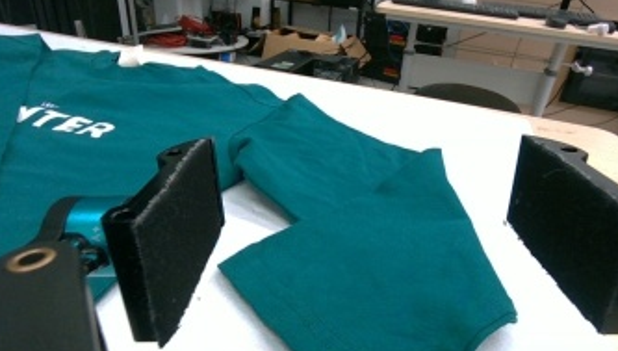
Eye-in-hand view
Between the point at x=481, y=216 and the point at x=596, y=99, the greater distance from the camera belongs to the point at x=596, y=99.
The direct distance between the point at x=555, y=112 and the point at x=481, y=216 works out to 188.7 cm.
The point at x=305, y=130 and the point at x=186, y=36 sit about 216.5 cm from each other.
Of the point at x=379, y=216 and the point at x=125, y=136, the one nearer the lens is the point at x=379, y=216.
